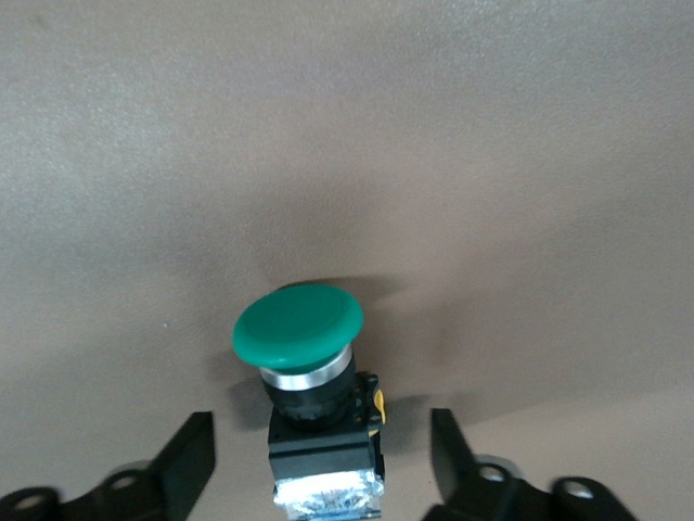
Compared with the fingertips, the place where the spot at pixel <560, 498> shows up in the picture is lower.
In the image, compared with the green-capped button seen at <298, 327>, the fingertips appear lower.
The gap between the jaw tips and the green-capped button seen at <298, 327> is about 6.2 centimetres.
